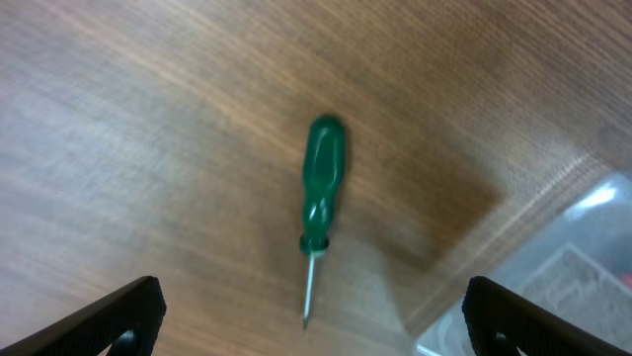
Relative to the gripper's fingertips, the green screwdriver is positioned 0 inches right, 1 inch up and 2 inches forward.
